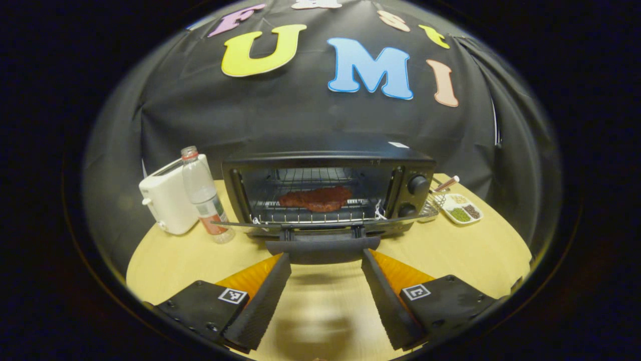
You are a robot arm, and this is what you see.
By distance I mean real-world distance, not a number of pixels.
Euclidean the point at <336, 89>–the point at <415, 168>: 430 mm.
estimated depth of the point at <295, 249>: 140 mm.
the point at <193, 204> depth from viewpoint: 232 mm.
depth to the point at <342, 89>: 468 mm.
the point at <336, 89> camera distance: 467 mm.
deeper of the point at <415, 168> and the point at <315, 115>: The point at <315, 115>.
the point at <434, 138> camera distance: 572 mm.
